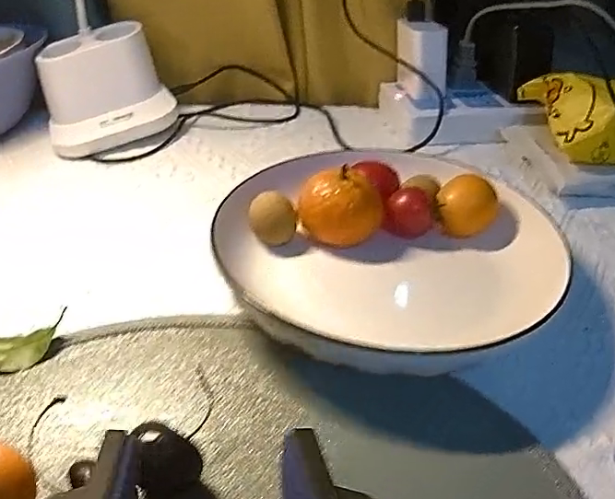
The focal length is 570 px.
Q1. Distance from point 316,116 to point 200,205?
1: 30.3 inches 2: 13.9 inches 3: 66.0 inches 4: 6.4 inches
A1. 4: 6.4 inches

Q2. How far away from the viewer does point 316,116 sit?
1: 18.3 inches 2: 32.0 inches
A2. 1: 18.3 inches

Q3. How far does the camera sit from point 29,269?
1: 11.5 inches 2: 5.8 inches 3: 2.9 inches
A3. 1: 11.5 inches

